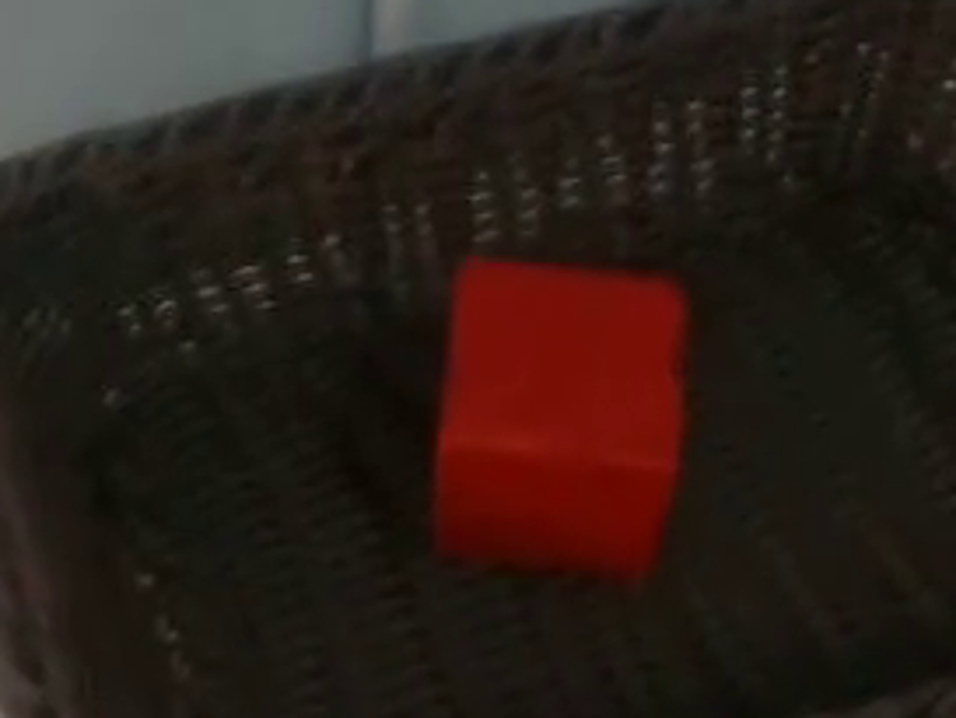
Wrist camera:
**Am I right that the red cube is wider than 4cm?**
Yes

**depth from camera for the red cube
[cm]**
44.5

